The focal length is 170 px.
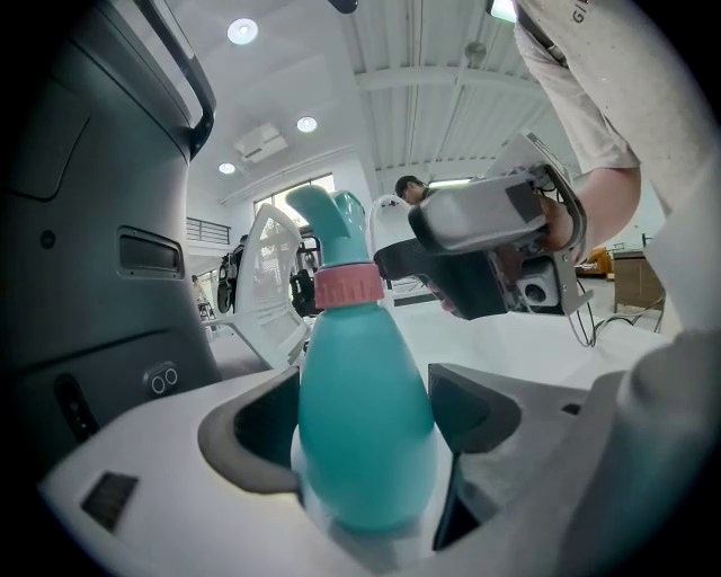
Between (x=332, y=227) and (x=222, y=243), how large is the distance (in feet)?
22.477

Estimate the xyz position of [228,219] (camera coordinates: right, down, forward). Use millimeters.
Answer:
(-4891, -2416, 5003)

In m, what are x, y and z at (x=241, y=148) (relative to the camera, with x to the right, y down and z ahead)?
(-3.299, -3.751, 3.279)

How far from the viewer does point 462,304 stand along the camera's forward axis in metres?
0.128

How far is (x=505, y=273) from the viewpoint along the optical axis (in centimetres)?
11.5

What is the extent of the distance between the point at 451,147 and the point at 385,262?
11.445 ft

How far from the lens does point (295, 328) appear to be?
0.687 meters

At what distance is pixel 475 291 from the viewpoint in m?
0.123

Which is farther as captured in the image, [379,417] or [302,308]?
[302,308]

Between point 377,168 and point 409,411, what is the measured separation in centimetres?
349.6

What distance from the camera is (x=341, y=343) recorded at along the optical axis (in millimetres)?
87

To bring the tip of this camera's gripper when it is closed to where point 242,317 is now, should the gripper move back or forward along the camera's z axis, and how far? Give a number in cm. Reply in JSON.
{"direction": "forward", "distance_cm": 29.8}

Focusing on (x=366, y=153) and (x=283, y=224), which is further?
(x=366, y=153)

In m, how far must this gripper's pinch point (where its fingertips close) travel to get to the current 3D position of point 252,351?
0.444

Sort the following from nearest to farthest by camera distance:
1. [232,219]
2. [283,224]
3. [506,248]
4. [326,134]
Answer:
[506,248] < [283,224] < [326,134] < [232,219]

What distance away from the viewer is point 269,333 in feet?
1.596

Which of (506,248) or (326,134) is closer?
(506,248)

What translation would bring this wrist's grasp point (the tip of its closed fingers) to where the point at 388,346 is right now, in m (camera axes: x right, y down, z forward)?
(0.006, -0.020, -0.020)

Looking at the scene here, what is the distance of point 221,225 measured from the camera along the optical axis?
4.714 meters

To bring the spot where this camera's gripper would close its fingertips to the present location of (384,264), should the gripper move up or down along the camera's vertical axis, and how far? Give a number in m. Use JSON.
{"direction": "up", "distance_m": 0.069}

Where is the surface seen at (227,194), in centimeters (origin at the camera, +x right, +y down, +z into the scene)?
(-460.3, -309.8, 445.1)

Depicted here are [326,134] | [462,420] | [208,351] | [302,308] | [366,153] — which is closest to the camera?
[462,420]

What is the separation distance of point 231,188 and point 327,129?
12.066 feet

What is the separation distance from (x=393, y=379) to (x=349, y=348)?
28mm

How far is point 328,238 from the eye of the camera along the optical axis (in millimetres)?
98

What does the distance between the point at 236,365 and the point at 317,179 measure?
581.3 cm

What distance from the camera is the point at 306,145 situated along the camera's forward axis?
389.4 cm
